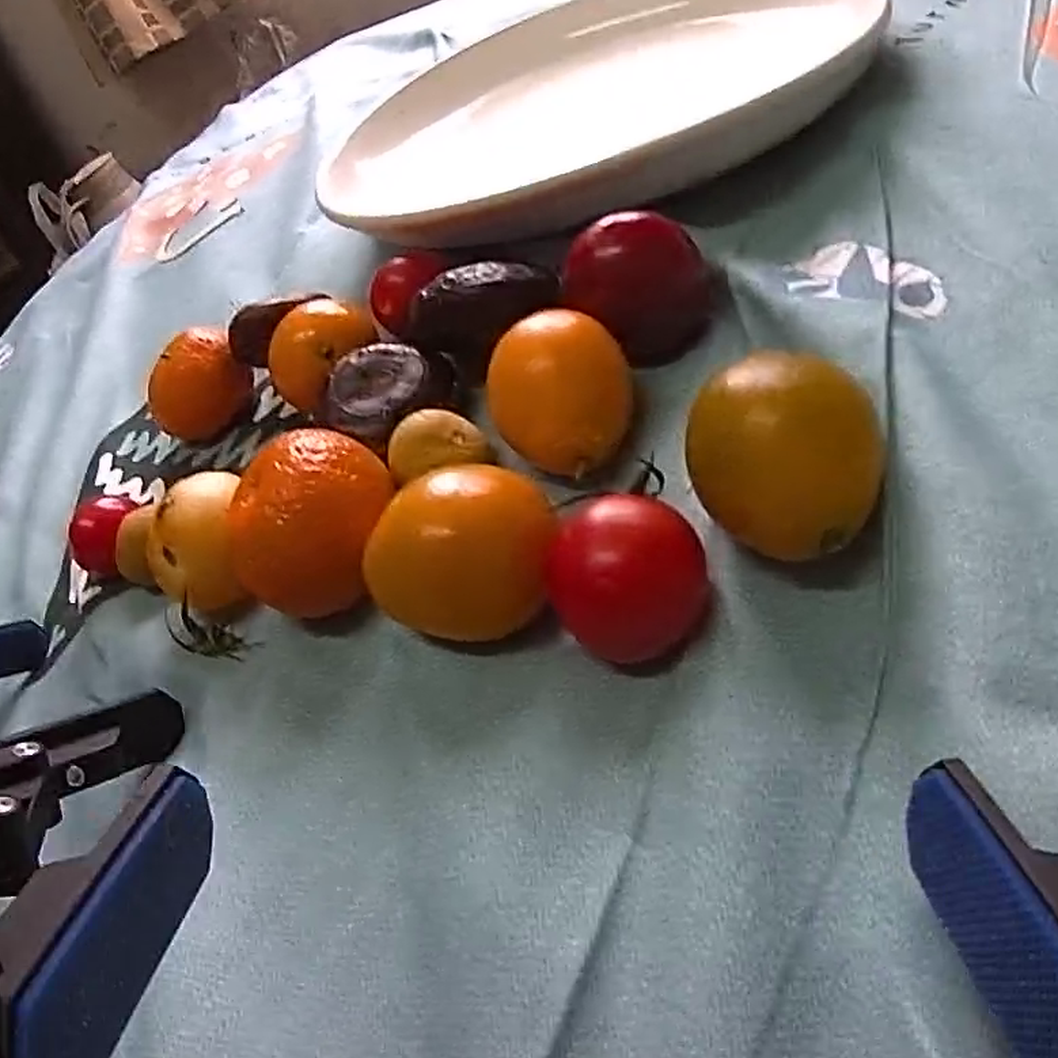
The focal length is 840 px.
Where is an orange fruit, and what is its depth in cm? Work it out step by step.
Position in the image: (307, 501)
Opposite edges: (280, 611), (331, 430)
Span in pixels = √((331 − 280)² + (611 − 430)²) = 188 px
Actual span ≈ 4.5 cm
Depth = focal length × actual span / span in pixels = 840 × 4.5 / 188 = 20.1 cm
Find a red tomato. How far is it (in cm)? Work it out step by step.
Position in the image: (625, 562)
Opposite edges: (628, 495), (628, 664)
Span in pixels = 664 − 495 = 169 px
Actual span ≈ 3.1 cm
Depth = focal length × actual span / span in pixels = 840 × 3.1 / 169 = 15.4 cm
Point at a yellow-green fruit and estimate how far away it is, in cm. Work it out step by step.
Position in the image: (782, 447)
Opposite edges: (773, 558), (795, 354)
Span in pixels = √((795 − 773)² + (558 − 354)²) = 205 px
Actual span ≈ 3.8 cm
Depth = focal length × actual span / span in pixels = 840 × 3.8 / 205 = 15.6 cm
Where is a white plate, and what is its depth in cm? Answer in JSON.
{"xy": [640, 91], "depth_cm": 33.2}
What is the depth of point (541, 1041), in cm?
11.4
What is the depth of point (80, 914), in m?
0.071
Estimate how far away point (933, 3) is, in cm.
29.1
